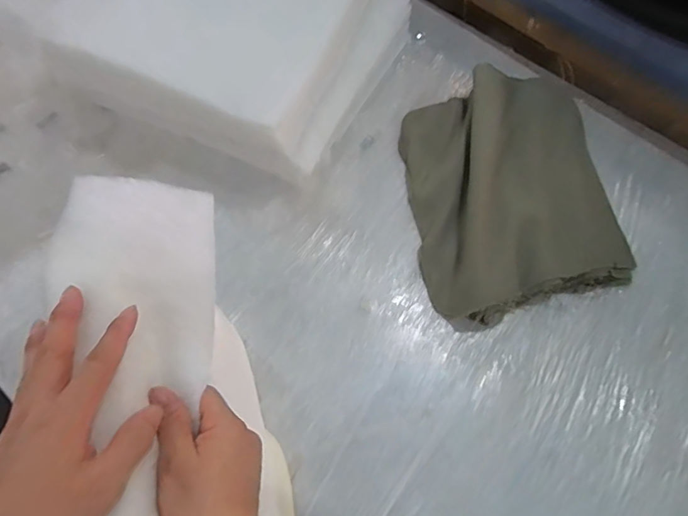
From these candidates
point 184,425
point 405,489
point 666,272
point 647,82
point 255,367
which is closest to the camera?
point 184,425

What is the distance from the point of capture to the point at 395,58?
1.060 metres

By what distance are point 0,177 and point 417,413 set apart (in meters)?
0.872

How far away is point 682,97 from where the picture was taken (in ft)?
3.215

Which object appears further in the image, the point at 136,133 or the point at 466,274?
the point at 136,133

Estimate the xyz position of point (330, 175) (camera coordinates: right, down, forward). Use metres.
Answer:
(-0.026, -0.158, 0.917)

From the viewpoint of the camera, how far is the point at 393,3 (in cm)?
100.8

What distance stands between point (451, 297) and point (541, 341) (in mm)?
166

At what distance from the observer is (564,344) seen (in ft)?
2.613

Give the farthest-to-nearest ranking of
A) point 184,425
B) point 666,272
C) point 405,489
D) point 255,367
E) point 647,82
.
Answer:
point 647,82 > point 666,272 > point 255,367 > point 405,489 > point 184,425

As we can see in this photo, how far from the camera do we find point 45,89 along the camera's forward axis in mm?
994

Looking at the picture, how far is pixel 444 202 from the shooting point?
883 millimetres

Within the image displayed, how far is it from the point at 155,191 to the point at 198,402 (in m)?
0.198

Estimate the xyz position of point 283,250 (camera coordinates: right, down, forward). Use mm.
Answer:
(-107, -13, 852)

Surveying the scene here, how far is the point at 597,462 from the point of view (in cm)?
71.6

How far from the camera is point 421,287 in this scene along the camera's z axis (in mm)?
833

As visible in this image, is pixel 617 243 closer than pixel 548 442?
No

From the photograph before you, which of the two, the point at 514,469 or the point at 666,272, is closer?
the point at 514,469

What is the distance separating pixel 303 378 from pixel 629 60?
929 mm

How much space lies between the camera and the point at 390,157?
3.143 ft

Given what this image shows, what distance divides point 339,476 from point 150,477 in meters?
0.409

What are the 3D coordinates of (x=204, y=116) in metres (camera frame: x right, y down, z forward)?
(-0.265, -0.268, 0.907)

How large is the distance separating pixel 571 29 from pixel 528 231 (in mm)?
522
